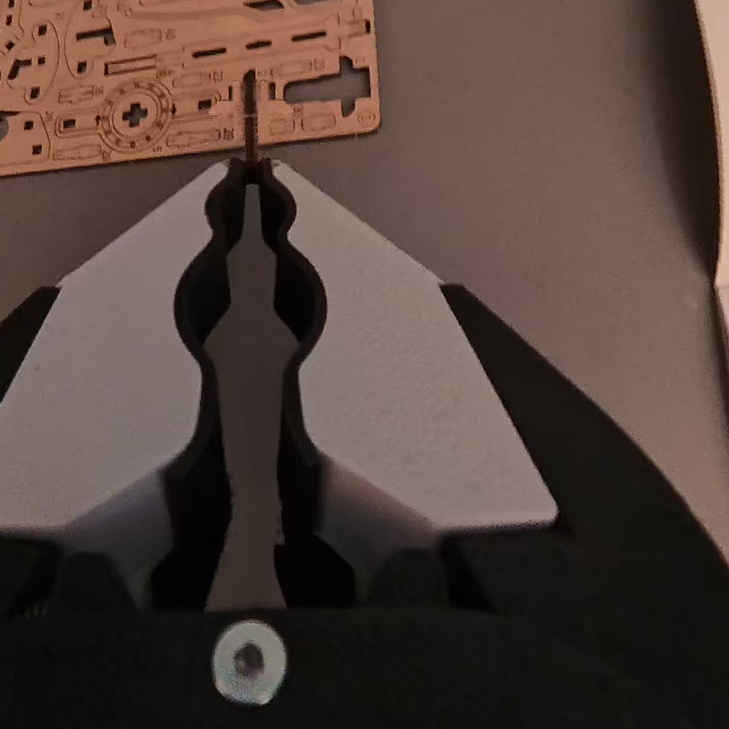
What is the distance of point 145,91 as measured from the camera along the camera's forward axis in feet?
0.57

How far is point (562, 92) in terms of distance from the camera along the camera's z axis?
0.16 metres

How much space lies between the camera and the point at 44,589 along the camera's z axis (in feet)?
0.20

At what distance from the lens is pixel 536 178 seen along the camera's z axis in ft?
0.53

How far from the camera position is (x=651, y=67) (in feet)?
0.53

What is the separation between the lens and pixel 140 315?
3.42 inches

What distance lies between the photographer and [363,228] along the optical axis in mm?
107
